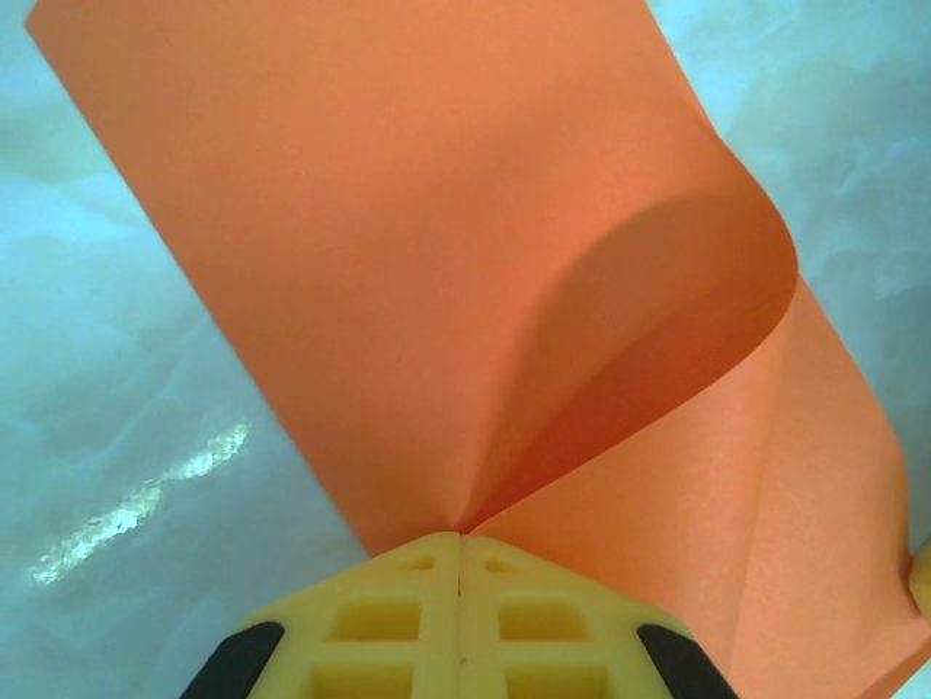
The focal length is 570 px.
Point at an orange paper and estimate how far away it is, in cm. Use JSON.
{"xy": [470, 229], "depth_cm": 10.0}
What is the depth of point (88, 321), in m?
0.087
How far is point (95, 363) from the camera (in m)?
0.087
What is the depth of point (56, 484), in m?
0.086
